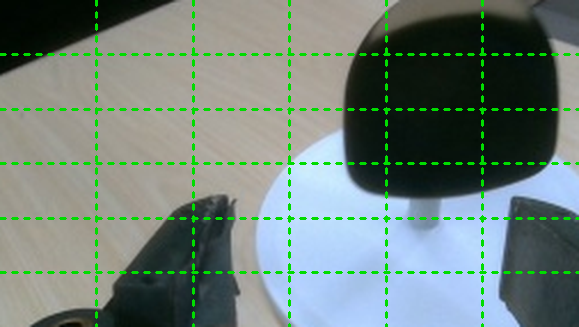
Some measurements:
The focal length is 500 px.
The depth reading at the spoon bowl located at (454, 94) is 17.4 centimeters.
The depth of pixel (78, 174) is 39.6 centimeters.
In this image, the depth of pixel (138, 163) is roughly 39.5 centimeters.
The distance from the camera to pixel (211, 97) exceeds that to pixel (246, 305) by 16.4 centimeters.
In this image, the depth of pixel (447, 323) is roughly 24.5 centimeters.
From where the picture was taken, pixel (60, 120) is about 45.8 centimeters away.
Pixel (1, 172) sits 41.2 centimeters from the camera.
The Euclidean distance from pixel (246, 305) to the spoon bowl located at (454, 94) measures 17.5 centimeters.
